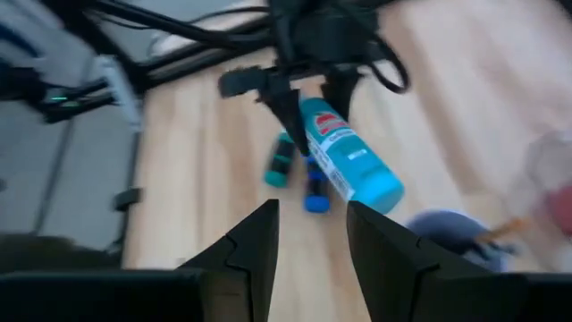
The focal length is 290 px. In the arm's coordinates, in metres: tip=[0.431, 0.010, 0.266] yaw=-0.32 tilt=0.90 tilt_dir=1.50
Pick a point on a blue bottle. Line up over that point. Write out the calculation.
Blue bottle: at (366, 183)
Where the gripper would land: (364, 287)
Error right in the picture ≈ 0.019 m
Error up in the picture ≈ 0.072 m
Picture right, in the arm's axes = (cos(yaw), sin(yaw)) = (cos(-0.32), sin(-0.32)) = (0.949, -0.315)
Picture up, in the arm's axes = (-sin(yaw), cos(yaw)) = (0.315, 0.949)
Move = error right × picture right + error up × picture up = 0.019 × (0.949, -0.315) + 0.072 × (0.315, 0.949) = (0.041, 0.062) m
Target = tip + move = (0.431, 0.010) + (0.041, 0.062) = (0.472, 0.072) m
Distance to move = √(0.041² + 0.062²) = 0.074 m
Lined up to begin with (within 0.02 m)? 0.074 ≥ 0.02, so no
